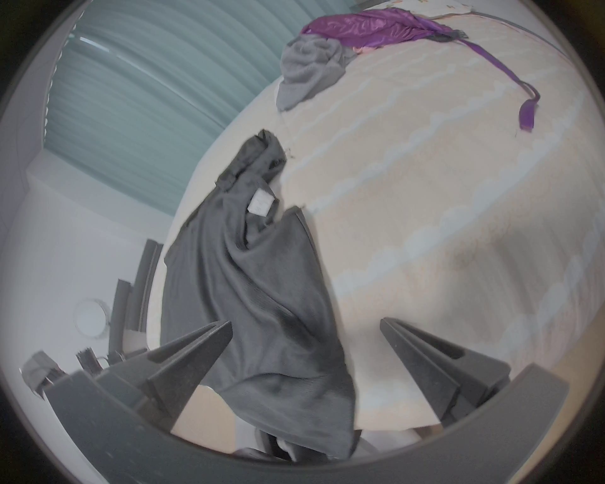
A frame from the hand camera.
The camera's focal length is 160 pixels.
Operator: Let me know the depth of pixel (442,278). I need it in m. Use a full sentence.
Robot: From the viewpoint of this photo, pixel (442,278) is 0.074 m away.
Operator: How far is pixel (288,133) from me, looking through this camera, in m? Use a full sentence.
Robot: The picture puts pixel (288,133) at a depth of 0.249 m.
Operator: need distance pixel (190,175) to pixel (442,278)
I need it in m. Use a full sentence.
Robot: The 3D distance between pixel (190,175) and pixel (442,278) comes to 2.233 m.
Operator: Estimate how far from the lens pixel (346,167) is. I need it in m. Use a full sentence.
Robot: From the lens, pixel (346,167) is about 0.146 m away.
